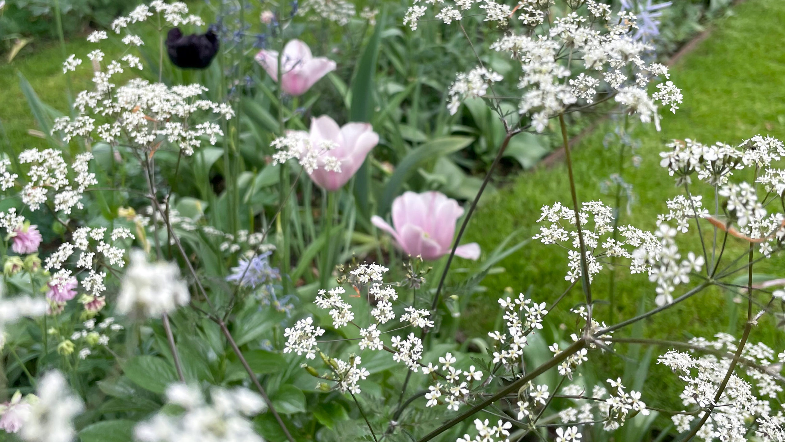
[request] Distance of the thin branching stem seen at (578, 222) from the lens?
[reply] Looks like 40.8 cm.
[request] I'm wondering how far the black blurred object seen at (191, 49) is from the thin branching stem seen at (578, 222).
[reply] 46.9 cm
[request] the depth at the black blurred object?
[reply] Depth: 72.0 cm.
